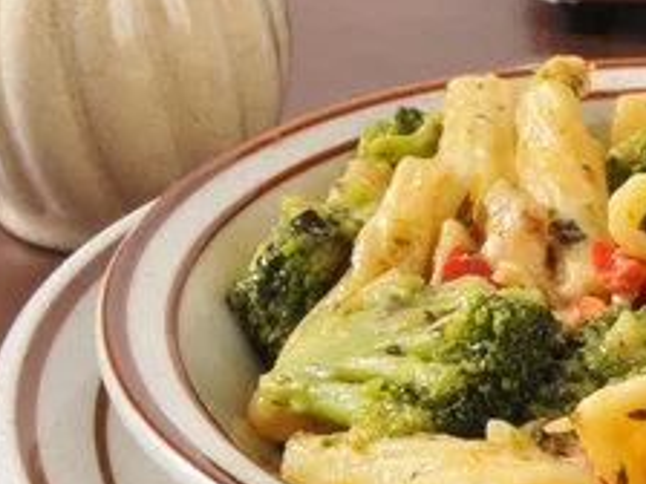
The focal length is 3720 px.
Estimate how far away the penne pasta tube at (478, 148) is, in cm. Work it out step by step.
Opposite edges: (479, 74), (475, 205)
Real size ≈ 2.5 cm
Size in pixels = √((479 − 475)² + (205 − 74)²) = 131 px
Distance = focal length × real size / size in pixels = 3720 × 2.5 / 131 = 71.0 cm
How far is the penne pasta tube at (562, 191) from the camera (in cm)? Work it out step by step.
Opposite edges: (549, 58), (593, 295)
Real size ≈ 4.5 cm
Size in pixels = √((593 − 549)² + (295 − 58)²) = 241 px
Distance = focal length × real size / size in pixels = 3720 × 4.5 / 241 = 69.5 cm
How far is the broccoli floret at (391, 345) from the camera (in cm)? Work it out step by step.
Opposite edges: (277, 357), (563, 370)
Real size ≈ 5.1 cm
Size in pixels = √((563 − 277)² + (370 − 357)²) = 286 px
Distance = focal length × real size / size in pixels = 3720 × 5.1 / 286 = 66.3 cm
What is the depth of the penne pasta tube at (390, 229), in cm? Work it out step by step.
Opposite edges: (410, 158), (339, 302)
Real size ≈ 3.0 cm
Size in pixels = √((410 − 339)² + (302 − 158)²) = 161 px
Distance = focal length × real size / size in pixels = 3720 × 3.0 / 161 = 69.3 cm
